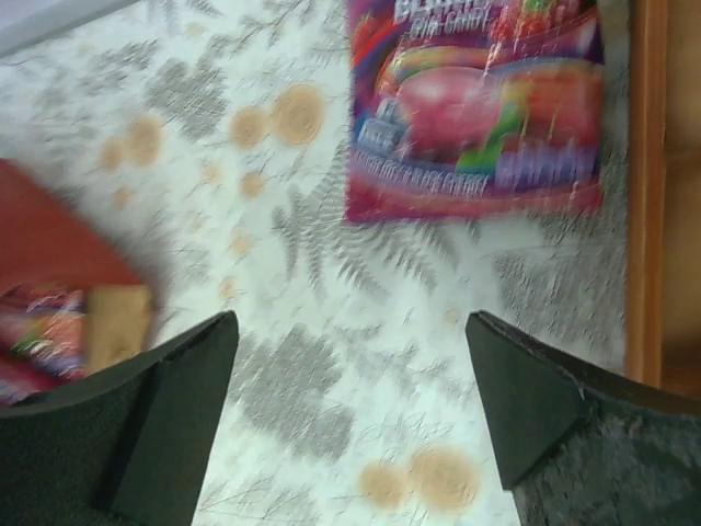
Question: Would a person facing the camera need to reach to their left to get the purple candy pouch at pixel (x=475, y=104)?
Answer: yes

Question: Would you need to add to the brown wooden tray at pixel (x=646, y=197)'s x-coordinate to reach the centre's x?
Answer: no

